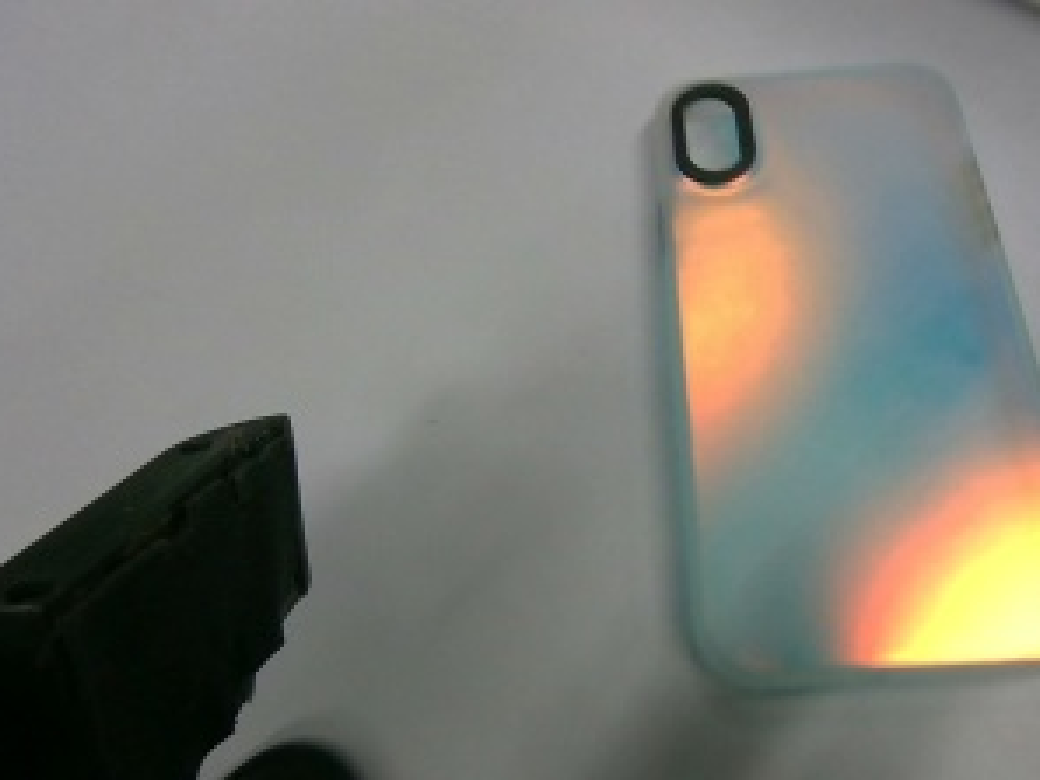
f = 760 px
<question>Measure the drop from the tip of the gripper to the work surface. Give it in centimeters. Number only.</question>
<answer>4.8</answer>
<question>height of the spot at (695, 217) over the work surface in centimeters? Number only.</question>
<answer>0.0</answer>
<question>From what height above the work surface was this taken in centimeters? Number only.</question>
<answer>15.5</answer>
